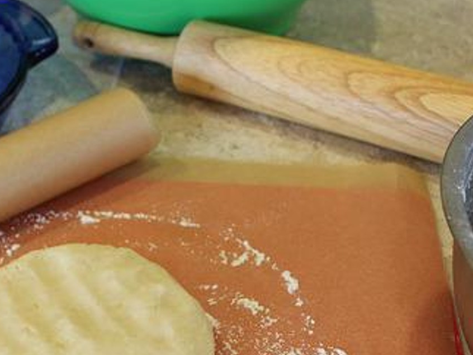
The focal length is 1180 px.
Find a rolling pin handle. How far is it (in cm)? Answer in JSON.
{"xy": [124, 42], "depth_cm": 91.4}
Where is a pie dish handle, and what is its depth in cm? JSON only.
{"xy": [22, 25], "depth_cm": 87.7}
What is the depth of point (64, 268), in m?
0.756
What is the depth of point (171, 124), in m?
0.896
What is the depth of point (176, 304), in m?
0.723
